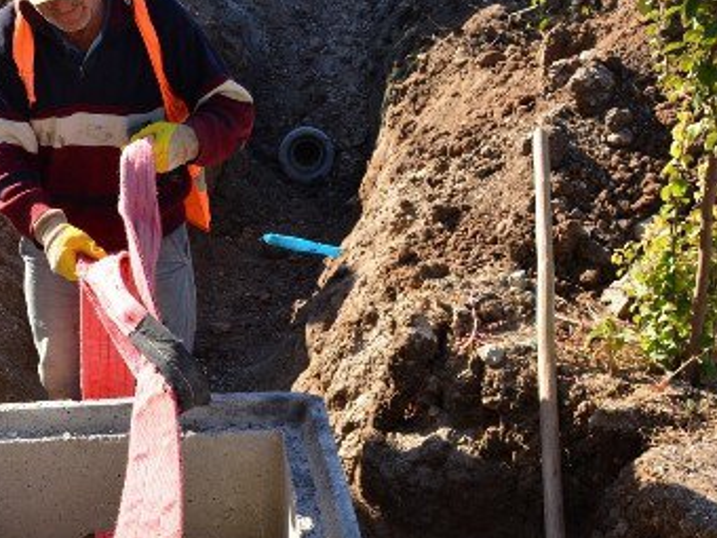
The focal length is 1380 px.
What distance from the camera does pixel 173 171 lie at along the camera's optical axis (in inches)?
164

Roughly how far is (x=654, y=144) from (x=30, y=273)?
7.91 ft

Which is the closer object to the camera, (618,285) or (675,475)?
(675,475)

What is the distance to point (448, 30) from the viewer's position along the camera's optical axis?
7289 mm

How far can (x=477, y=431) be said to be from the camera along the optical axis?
4.53m

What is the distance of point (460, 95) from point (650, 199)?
5.11 ft

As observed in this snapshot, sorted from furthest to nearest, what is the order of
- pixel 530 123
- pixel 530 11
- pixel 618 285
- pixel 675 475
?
1. pixel 530 11
2. pixel 530 123
3. pixel 618 285
4. pixel 675 475

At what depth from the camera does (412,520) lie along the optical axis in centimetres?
459

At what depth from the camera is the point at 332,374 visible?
519 centimetres

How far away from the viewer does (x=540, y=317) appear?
13.8 ft

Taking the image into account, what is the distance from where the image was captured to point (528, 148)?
5.39 m

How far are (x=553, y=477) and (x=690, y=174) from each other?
4.88ft

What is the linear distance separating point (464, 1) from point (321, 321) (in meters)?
2.56

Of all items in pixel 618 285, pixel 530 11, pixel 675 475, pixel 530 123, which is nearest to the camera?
pixel 675 475

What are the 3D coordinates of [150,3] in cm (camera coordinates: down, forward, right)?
(-79, 403, -61)

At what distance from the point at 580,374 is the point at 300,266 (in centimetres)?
269

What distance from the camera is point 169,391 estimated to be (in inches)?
136

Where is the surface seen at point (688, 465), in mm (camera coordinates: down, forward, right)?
(545, 3954, 913)

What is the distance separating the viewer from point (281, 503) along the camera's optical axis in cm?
402

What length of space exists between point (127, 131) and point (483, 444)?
1510 mm

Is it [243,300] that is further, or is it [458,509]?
[243,300]

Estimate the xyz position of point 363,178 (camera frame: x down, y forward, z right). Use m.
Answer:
(-0.46, 7.02, 0.03)

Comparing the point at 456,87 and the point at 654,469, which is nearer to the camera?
the point at 654,469
